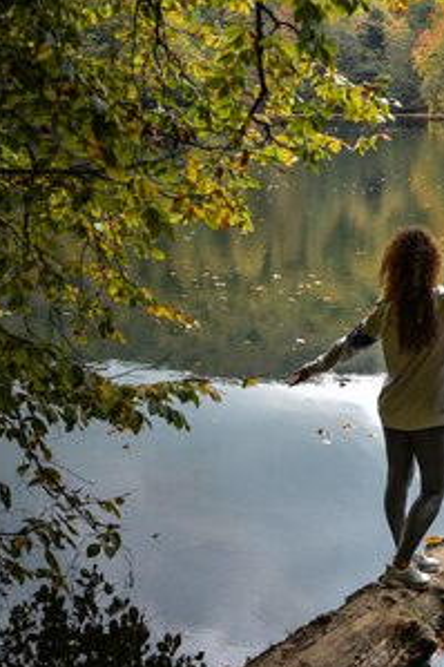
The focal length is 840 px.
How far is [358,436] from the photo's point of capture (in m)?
9.87

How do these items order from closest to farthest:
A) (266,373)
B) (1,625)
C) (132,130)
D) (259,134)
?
(132,130), (259,134), (1,625), (266,373)

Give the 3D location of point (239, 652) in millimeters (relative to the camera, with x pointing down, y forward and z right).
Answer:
(2192, 6045, 139)

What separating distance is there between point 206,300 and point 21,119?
522 inches

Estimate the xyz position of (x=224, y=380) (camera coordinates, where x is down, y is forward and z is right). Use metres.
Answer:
(0.63, 11.88, 0.05)

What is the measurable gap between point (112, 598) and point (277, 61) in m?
4.33

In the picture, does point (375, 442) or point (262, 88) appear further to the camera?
point (375, 442)

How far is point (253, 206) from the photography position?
29.0 metres

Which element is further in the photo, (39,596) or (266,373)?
(266,373)

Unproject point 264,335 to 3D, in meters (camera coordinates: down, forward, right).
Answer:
(0.02, 13.99, 0.72)

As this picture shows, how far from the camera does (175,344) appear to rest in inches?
532

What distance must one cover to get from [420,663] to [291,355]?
24.8ft

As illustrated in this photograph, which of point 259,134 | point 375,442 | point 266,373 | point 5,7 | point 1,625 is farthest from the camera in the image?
point 266,373

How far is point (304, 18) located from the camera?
9.66 feet

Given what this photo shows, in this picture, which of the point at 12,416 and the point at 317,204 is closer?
the point at 12,416

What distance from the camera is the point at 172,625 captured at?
636 centimetres

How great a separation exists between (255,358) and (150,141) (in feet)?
28.7

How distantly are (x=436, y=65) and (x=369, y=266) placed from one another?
6366 cm

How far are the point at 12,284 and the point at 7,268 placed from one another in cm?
23

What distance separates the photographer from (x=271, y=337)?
45.5ft

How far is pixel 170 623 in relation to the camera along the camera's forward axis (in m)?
6.39

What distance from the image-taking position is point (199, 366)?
1247cm

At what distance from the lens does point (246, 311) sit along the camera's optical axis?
50.6ft
